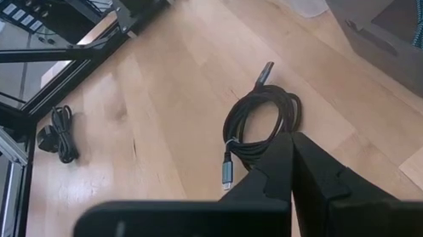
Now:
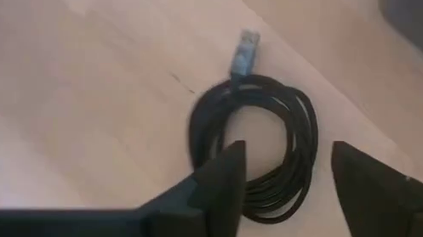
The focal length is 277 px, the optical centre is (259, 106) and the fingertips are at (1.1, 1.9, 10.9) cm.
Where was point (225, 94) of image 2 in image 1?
[250, 95]
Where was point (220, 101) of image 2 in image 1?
[247, 99]
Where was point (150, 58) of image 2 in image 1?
[223, 83]
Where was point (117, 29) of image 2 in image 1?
[212, 70]
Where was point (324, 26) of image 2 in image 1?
[315, 59]
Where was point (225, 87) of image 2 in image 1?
[251, 91]
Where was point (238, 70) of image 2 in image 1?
[259, 80]
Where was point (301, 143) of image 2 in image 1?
[286, 124]
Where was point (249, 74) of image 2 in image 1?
[266, 84]
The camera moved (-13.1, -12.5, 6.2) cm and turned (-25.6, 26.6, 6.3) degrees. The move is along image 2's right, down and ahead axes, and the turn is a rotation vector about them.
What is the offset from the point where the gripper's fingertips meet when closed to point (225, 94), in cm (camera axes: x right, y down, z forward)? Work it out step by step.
In image 1: (250, 95)
Lens distortion: small
Corrected for the turn = (250, 95) rotated by (25.6, -26.6, -6.3) degrees = (84, -45)
Disparity in x = 84 - 225 = -141 px
Pixels from centre = 84 - 259 = -175 px
Depth = (focal length * move right - pixels from centre * move ahead) / disparity = (277 * (-13.1) - (-175) * 6.2) / (-141) = (-3628.7 - (-1085)) / (-141) = -2543.7 / (-141) = 18.0 cm
Right of the camera = (x - centre x) * depth / focal length = (225 - 259) * 18.0 / 277 = -2.2 cm
Down from the camera = (y - centre y) * depth / focal length = (94 - 106) * 18.0 / 277 = -0.8 cm
Offset = (right, down, depth) - fingertips = (-2.2, -0.8, 18.0) - (1.1, 1.9, 10.9) = (-3.3, -2.7, 7.1) cm
Between the fingers? no
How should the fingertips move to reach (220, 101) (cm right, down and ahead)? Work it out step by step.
In image 1: (247, 99)
Lens distortion: small
Corrected for the turn = (247, 99) rotated by (25.6, -26.6, -6.3) degrees = (81, -40)
Disparity in y = -40 - 101 = -141 px
Pixels from centre = -40 - 106 = -146 px
Depth = (focal length * move down - pixels from centre * move ahead) / disparity = (277 * (-12.5) - (-146) * 6.2) / (-141) = (-3462.5 - (-905.2)) / (-141) = -2557.3 / (-141) = 18.1 cm
Right of the camera = (x - centre x) * depth / focal length = (220 - 259) * 18.1 / 277 = -2.5 cm
Down from the camera = (y - centre y) * depth / focal length = (101 - 106) * 18.1 / 277 = -0.3 cm
Offset = (right, down, depth) - fingertips = (-2.5, -0.3, 18.1) - (1.1, 1.9, 10.9) = (-3.6, -2.2, 7.2) cm
Between the fingers? no
